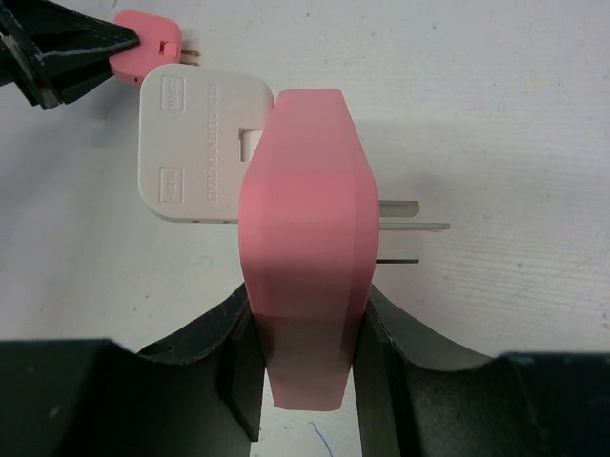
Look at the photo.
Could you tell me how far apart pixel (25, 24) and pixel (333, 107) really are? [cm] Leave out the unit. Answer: 29.6
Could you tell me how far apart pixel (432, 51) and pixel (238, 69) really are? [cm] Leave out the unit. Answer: 16.2
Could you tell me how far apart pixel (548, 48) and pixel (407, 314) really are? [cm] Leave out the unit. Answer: 21.8
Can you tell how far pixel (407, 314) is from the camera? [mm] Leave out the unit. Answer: 102
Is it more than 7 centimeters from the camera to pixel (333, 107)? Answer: yes
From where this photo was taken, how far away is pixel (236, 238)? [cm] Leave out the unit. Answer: 28.5
